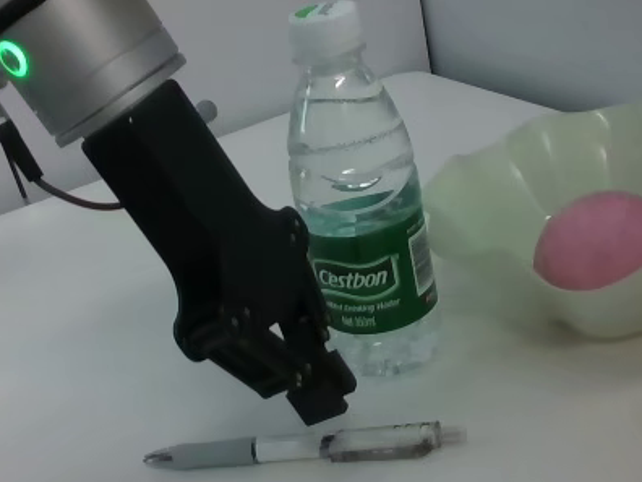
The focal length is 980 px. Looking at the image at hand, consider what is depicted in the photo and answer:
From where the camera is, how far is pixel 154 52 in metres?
0.342

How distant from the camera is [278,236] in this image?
1.250 ft

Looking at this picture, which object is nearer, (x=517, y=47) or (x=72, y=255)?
(x=72, y=255)

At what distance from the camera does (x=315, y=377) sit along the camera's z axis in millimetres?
401

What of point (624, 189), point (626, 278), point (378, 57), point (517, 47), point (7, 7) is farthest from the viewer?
point (378, 57)

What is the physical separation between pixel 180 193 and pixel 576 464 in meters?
0.198

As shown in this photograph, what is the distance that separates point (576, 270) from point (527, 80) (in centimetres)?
39.4

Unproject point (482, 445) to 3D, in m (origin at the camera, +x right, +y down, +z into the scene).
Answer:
(0.071, 0.090, 0.429)

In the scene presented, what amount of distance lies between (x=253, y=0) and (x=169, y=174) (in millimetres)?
576

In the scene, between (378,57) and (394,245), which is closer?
(394,245)

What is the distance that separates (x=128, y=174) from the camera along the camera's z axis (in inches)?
13.69

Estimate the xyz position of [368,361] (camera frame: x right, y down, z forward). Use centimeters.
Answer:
(2.4, 6.0, 48.9)

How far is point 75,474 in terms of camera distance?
471mm

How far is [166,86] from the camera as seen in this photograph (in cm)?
34.6

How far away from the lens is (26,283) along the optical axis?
693mm

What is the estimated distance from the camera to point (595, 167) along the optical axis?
1.942 ft

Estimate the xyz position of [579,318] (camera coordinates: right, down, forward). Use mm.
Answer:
(120, 36, 460)

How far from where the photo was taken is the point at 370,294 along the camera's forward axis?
0.465 meters

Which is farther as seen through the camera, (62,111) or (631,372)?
(631,372)

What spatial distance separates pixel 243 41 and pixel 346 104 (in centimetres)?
47.9

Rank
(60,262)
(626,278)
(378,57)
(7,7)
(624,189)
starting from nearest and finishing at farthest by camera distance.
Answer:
1. (7,7)
2. (626,278)
3. (624,189)
4. (60,262)
5. (378,57)

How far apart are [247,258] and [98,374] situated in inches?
8.86

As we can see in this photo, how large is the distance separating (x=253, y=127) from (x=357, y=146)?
473mm
